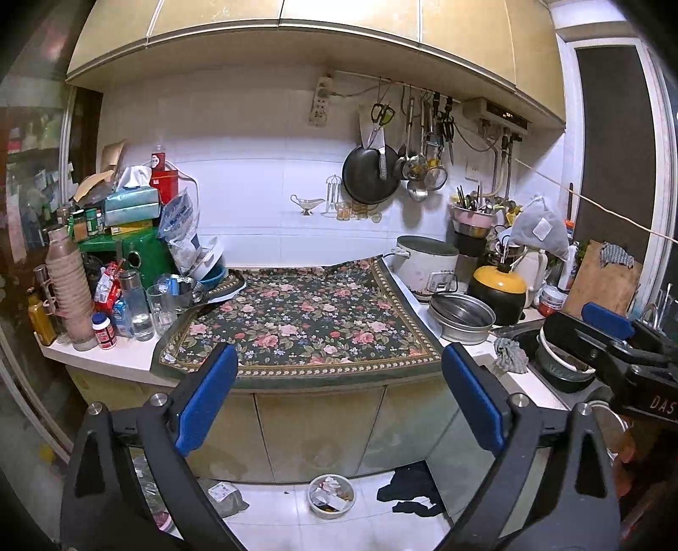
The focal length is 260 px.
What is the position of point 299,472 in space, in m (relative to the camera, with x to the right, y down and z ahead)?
(-0.152, 0.745, 0.761)

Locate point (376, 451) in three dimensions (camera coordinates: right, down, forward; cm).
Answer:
(12.9, 63.5, 77.0)

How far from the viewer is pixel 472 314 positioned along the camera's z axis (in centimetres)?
77.3

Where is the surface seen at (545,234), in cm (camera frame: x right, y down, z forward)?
(76.7, -14.7, 74.2)

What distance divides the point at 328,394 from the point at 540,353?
2.118 feet

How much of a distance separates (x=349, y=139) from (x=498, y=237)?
0.779 m

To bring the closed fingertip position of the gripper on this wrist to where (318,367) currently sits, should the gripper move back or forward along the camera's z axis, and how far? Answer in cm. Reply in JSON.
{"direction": "forward", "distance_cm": 43.1}

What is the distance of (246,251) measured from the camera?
950mm

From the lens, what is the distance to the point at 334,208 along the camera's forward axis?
95.8cm

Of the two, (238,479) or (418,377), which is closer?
(418,377)

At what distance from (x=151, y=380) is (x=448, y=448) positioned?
1.014 metres

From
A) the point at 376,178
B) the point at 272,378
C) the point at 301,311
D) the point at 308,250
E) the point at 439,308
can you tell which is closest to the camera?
the point at 272,378

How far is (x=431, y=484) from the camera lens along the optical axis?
0.823 m

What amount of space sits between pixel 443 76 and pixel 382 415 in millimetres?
1101

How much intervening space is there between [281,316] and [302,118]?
0.678 meters

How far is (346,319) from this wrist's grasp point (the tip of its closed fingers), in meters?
0.634

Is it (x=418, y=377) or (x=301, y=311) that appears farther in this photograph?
(x=301, y=311)

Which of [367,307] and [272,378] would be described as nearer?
[272,378]

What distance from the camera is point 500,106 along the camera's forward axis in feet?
2.504

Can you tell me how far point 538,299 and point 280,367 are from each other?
40.50 inches

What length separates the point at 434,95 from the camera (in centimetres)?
76.8

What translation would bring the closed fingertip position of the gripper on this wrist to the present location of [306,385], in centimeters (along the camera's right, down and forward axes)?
(-7.2, 20.8, 39.7)

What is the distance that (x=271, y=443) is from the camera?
64.3 centimetres

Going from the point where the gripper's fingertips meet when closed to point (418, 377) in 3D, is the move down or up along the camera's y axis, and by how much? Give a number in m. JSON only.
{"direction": "down", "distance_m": 0.219}

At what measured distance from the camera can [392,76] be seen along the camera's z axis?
0.739 metres

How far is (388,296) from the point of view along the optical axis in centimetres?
90.5

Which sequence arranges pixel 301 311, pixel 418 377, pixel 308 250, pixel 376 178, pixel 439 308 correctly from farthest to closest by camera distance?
pixel 308 250
pixel 376 178
pixel 301 311
pixel 439 308
pixel 418 377
